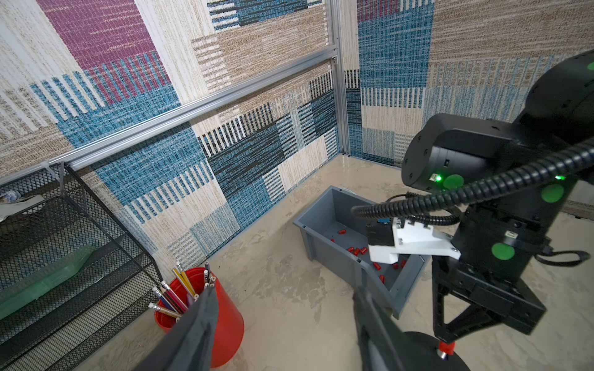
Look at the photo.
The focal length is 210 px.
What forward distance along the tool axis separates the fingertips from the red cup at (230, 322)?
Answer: about 16.9 centimeters
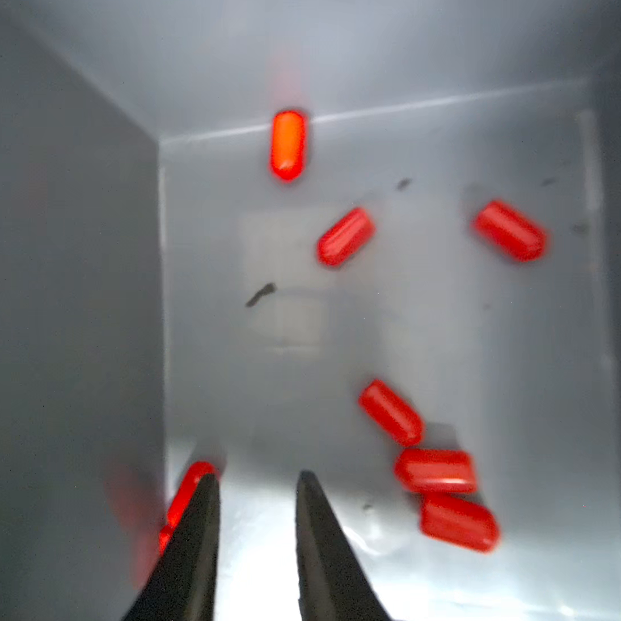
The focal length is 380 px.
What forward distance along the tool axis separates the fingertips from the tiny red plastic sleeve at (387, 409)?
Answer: about 2.2 centimeters
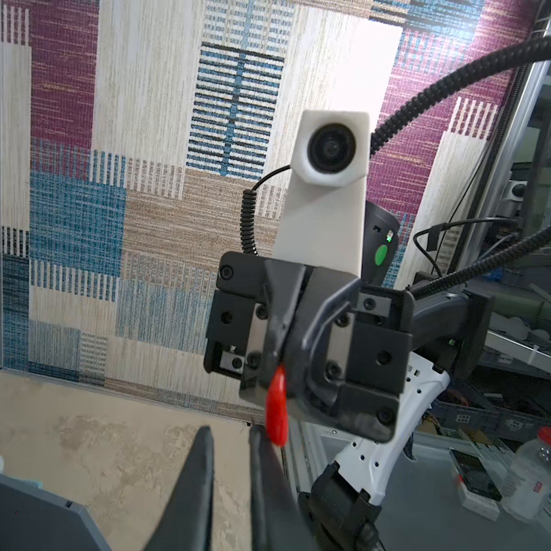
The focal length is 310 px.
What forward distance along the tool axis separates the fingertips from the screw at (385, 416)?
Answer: about 3.3 centimeters
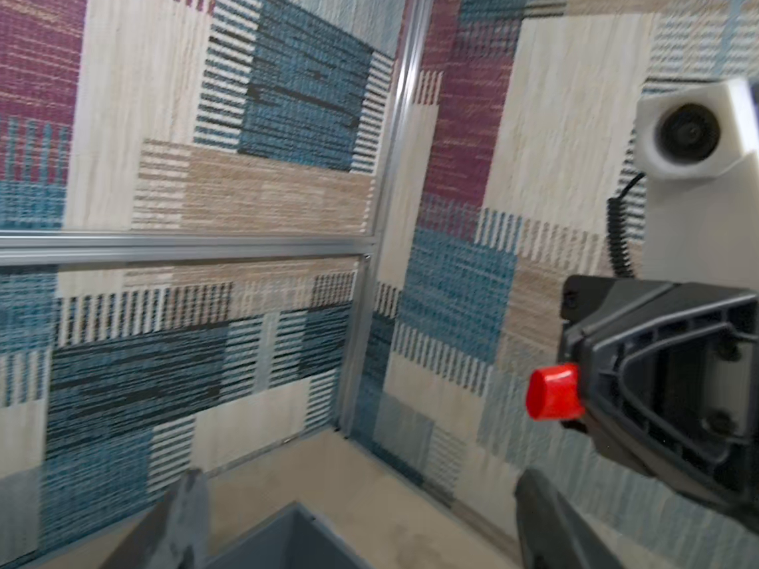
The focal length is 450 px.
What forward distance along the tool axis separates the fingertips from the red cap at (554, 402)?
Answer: about 2.5 centimeters
